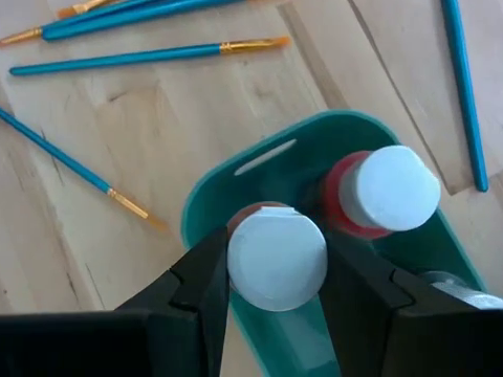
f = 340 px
Input: If the pink tube were nudged slightly to the left from the camera's view, would the pink tube and the white cap near (278, 260) end up closer together or further apart?
Output: closer together
Input: If this photo were flipped upside down, would the white cap near (278, 260) appear below the pink tube?
Output: no
Input: To crop away whatever lies beyond the white cap near (278, 260), on the side opposite the pink tube, which edge of the image would you trim, right or left?
Output: left
